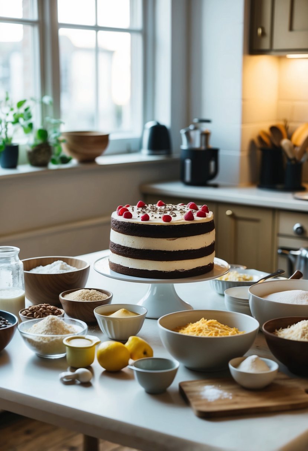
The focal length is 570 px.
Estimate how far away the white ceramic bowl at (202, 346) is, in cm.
111.2
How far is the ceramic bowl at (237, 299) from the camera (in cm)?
145.6
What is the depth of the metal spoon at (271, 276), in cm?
162.0
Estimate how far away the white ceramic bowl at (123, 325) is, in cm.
129.3
